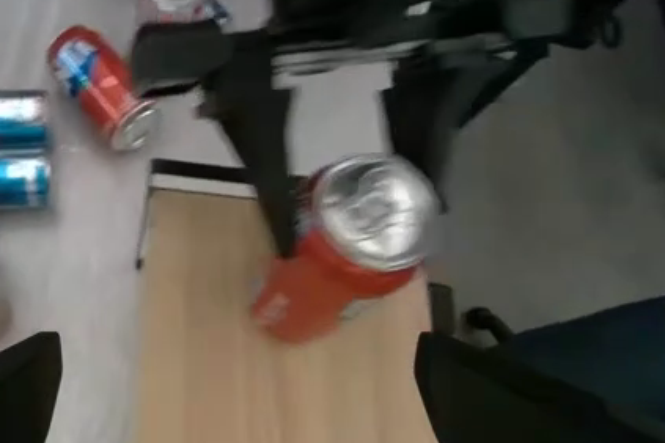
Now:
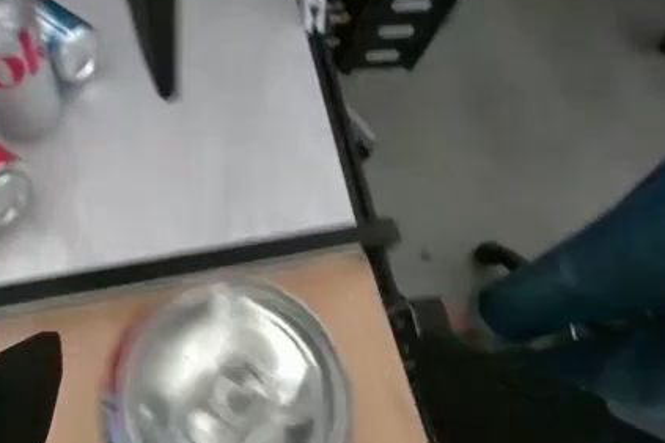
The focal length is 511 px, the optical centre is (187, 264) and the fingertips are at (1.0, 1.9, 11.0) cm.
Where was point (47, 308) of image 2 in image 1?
[199, 191]
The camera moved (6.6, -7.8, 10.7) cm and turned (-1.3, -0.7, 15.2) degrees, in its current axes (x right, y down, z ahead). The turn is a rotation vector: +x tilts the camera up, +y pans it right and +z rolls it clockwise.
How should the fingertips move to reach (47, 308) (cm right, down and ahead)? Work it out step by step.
Same point in image 1: (199, 191)
Lens distortion: small
With the camera's turn undone = (199, 191) rotated by (1.3, 0.7, -15.2) degrees = (184, 178)
Shift in x = 184 - 47 = 137 px
Pixels from centre = 184 - 187 = -3 px
Depth = (focal length · move right - pixels from centre · move ahead) / shift = (511 · 6.6 - (-3) · 10.7) / 137 = (3372.6 - (-32.1)) / 137 = 3404.7 / 137 = 24.9 cm
Right of the camera = (x - centre x) · depth / focal length = (47 - 187) · 24.9 / 511 = -6.8 cm
Down from the camera = (y - centre y) · depth / focal length = (308 - 264) · 24.9 / 511 = 2.1 cm
Offset = (right, down, depth) - fingertips = (-6.8, 2.1, 24.9) - (1.0, 1.9, 11.0) = (-7.8, 0.2, 13.9) cm
Is that point where the fingertips would close? no
